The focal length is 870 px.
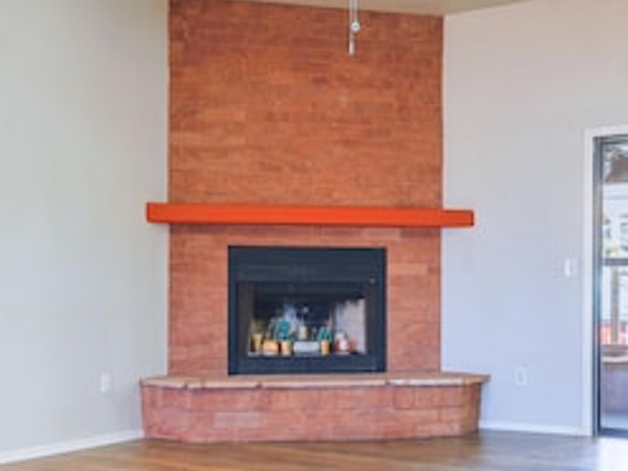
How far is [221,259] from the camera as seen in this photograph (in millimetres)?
5865

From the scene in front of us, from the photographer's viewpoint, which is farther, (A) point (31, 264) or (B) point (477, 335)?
(B) point (477, 335)

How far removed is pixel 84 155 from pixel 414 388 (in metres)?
2.54

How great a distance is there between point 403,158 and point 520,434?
6.64ft

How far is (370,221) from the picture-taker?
596 centimetres

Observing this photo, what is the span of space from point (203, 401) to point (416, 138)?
7.84ft

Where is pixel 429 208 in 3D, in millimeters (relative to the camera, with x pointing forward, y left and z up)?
(6233, -797, 182)

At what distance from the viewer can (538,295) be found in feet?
19.7

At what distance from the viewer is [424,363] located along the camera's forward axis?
20.2 ft

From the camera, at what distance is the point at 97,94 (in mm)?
5278

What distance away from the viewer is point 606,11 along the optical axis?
19.4ft

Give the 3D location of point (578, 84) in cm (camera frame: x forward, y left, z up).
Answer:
(597, -174, 99)

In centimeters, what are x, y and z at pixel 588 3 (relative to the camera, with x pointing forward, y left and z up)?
(595, -179, 152)

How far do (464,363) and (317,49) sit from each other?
240 cm

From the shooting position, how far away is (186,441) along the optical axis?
17.3 ft

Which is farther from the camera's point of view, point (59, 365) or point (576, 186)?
point (576, 186)

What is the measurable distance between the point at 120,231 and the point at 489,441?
8.69ft

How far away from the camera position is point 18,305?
466 cm

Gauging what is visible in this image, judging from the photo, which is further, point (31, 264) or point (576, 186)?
point (576, 186)

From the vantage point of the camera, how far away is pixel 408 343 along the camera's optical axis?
20.2 feet

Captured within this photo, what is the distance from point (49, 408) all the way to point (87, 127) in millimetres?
1676
